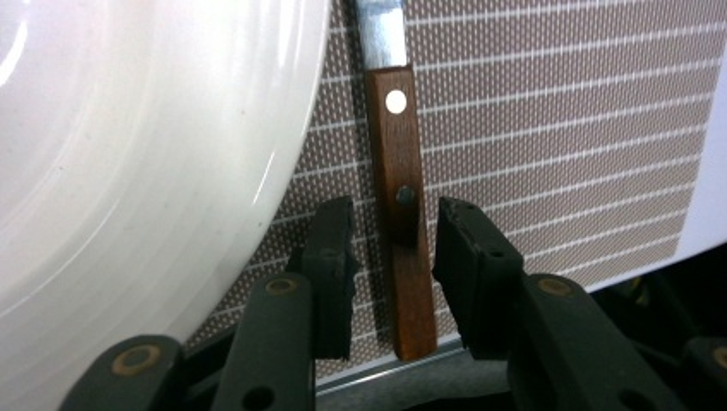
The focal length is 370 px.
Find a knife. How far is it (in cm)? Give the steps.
Pixel: (386, 67)
Edges: (375, 180), (420, 176)
Size in the image = sqrt((420 - 375)^2 + (180 - 176)^2) = 45 px
Physical size: about 1.1 cm
Distance = focal length * physical size / size in the image = 370 * 1.1 / 45 = 9.0 cm
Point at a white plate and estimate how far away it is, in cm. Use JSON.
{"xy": [158, 89], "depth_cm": 7.0}
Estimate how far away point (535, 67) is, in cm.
12.2
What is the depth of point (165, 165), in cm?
7.2
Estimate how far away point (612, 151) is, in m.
0.14
